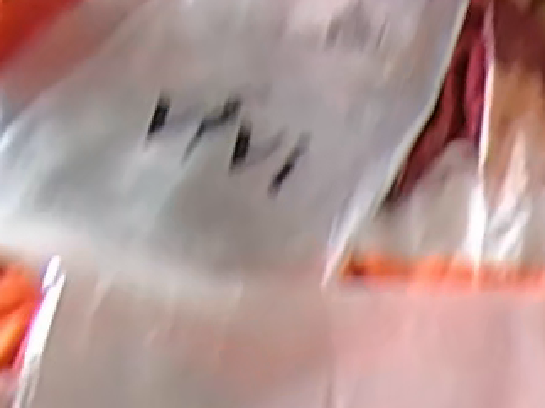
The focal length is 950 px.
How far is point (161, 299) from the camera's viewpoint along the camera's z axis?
66.3 cm

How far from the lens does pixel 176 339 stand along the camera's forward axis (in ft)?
2.13

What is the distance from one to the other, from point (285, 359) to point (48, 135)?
318mm

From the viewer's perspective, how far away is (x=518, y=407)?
584 millimetres

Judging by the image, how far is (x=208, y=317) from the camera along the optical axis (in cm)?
65.8

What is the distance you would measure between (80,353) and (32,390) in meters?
0.04

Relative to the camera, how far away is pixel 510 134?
736 millimetres

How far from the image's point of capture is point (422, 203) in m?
0.76

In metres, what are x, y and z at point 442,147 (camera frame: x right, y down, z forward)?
(0.144, -0.048, 0.788)

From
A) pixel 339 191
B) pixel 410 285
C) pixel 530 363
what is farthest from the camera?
pixel 339 191

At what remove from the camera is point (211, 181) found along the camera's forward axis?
760 mm

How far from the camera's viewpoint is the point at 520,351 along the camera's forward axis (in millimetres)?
620

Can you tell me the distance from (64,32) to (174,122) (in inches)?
6.96

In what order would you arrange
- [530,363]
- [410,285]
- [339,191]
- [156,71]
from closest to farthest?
[530,363], [410,285], [339,191], [156,71]

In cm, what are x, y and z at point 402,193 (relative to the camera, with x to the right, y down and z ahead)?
(10.6, -0.9, 76.9)

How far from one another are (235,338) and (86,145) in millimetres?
276

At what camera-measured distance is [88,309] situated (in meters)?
0.66

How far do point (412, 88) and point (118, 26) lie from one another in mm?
309

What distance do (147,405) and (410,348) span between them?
17.8 centimetres

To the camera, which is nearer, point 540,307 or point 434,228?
point 540,307

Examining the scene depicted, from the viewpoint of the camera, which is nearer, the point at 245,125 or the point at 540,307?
the point at 540,307

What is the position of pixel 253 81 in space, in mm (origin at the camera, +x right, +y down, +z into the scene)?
(-17, -116, 897)

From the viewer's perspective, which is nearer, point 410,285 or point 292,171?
point 410,285
